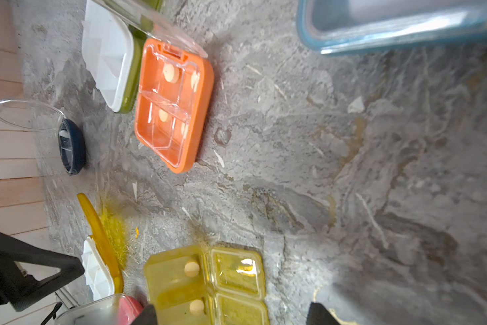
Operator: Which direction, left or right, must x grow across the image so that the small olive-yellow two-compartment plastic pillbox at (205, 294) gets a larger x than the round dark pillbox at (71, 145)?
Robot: right
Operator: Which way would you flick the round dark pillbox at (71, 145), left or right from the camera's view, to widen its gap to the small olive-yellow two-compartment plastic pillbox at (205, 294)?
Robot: left
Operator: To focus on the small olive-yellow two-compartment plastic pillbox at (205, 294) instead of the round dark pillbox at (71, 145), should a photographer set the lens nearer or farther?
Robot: nearer
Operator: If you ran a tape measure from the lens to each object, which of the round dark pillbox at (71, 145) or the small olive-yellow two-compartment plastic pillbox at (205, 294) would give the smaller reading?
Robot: the small olive-yellow two-compartment plastic pillbox
